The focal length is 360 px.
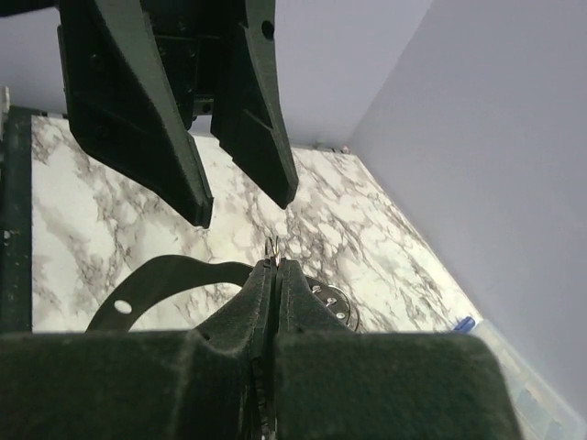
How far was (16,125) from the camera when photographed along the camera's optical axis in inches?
21.13

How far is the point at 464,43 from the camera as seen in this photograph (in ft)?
2.367

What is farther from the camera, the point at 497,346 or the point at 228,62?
the point at 497,346

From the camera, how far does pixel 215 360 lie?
4.2 centimetres

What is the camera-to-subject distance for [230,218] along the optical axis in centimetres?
58.4

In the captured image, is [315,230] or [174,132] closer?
[174,132]

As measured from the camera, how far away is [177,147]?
0.430ft

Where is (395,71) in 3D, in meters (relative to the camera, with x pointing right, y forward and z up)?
(0.240, 0.864, 0.367)

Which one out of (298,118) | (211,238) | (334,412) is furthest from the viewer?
(298,118)

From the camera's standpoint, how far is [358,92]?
0.880 meters

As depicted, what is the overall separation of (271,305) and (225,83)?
12.6 centimetres

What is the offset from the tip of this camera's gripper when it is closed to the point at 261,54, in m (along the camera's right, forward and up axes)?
(-0.010, 0.013, 0.096)

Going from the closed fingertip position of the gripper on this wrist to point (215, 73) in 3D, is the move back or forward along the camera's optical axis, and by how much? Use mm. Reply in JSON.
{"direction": "forward", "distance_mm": 43}

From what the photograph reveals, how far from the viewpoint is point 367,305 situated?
58.1 cm

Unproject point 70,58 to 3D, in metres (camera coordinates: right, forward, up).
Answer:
(-0.089, 0.139, 0.064)

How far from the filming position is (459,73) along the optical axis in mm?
731

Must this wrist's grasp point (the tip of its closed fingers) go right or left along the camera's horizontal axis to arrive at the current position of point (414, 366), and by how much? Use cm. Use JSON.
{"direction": "right", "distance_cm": 1.6}

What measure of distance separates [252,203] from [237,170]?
89 millimetres

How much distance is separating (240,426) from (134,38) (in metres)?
0.130

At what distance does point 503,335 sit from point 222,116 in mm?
708

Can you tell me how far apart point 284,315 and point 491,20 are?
0.808 metres

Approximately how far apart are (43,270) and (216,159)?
1.175 feet

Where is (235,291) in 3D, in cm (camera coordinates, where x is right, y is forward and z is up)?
(-8.3, 49.1, -9.3)

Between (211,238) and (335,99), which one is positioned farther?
(335,99)

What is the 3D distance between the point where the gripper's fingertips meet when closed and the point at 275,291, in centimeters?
4.2

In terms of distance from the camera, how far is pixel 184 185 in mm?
133

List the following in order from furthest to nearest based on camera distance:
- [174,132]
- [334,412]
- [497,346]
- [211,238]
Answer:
[497,346] > [211,238] > [174,132] > [334,412]
